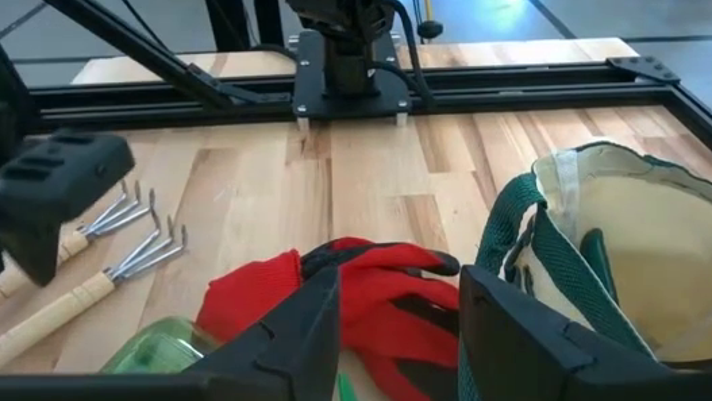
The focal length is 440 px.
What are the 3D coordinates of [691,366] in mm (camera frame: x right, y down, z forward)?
(180, 89, 230)

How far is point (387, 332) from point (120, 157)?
0.553 ft

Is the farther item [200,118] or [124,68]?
[124,68]

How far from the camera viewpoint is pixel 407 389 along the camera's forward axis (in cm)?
24.7

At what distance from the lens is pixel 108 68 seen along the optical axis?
1.915 ft

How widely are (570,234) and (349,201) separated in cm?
20.7

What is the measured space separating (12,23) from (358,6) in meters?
3.45

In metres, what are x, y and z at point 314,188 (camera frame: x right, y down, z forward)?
(-0.039, -0.011, 0.409)

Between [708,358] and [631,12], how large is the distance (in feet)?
11.28

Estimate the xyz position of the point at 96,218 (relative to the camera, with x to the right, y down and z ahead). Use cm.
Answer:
(-22.6, 1.5, 38.2)

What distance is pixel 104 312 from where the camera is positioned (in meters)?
0.31

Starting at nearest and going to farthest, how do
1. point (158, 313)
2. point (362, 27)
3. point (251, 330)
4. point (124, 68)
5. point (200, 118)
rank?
1. point (251, 330)
2. point (158, 313)
3. point (362, 27)
4. point (200, 118)
5. point (124, 68)

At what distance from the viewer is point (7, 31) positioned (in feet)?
9.15

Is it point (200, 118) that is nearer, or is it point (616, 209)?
point (616, 209)

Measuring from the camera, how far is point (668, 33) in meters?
2.67

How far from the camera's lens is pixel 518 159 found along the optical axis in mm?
434

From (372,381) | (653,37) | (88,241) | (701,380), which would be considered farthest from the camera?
(653,37)

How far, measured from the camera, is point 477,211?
0.38 m

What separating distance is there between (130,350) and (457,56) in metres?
0.54

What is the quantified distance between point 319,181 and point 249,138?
0.351ft

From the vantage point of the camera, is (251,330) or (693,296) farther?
(693,296)

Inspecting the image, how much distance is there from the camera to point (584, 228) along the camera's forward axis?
226 mm

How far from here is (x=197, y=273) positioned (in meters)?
0.34
